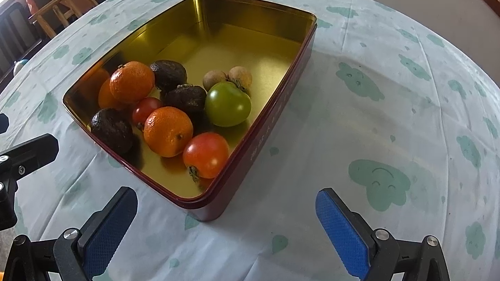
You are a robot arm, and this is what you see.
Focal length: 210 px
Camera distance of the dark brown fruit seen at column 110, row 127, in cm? Estimated at 15.2 centimetres.
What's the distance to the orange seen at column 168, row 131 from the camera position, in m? Estimated at 0.149 metres.
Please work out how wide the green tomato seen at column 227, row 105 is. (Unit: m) My estimate is 0.037 metres.
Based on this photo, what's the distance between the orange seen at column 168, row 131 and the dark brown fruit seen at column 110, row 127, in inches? Looks like 2.0 inches.
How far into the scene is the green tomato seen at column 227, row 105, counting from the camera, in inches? Approximately 6.5 inches.
